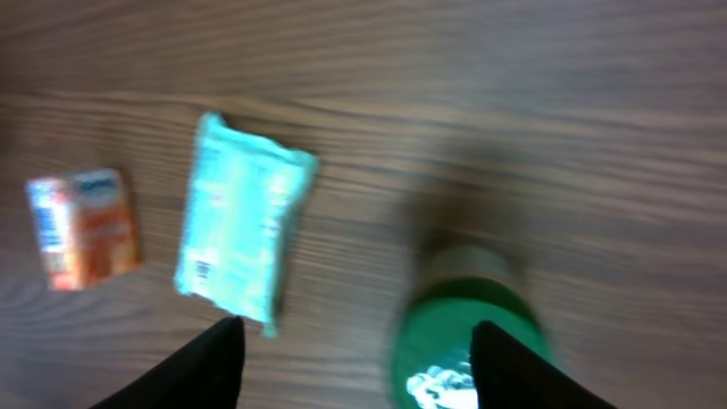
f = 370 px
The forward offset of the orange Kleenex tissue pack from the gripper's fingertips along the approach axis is one hundred forty-two millimetres.
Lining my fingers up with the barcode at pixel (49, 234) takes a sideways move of one hundred ninety-eight millimetres to the left.
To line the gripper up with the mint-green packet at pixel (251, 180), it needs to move sixty-six millimetres to the left.
